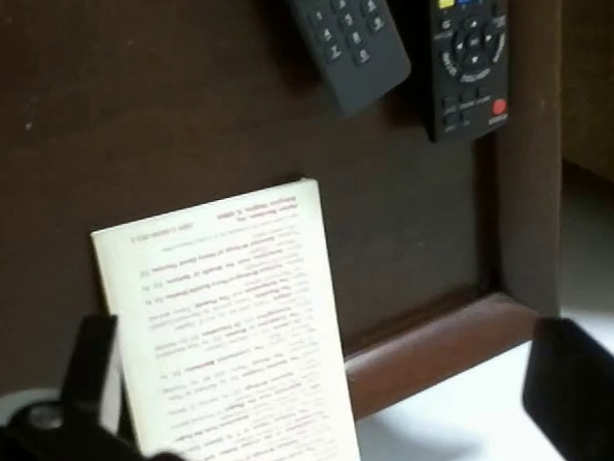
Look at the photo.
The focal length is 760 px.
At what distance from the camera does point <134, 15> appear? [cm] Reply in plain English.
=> 34.1 cm or so.
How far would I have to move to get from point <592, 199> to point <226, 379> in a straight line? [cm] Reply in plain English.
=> 54.4 cm or so.
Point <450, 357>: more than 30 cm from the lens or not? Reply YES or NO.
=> YES
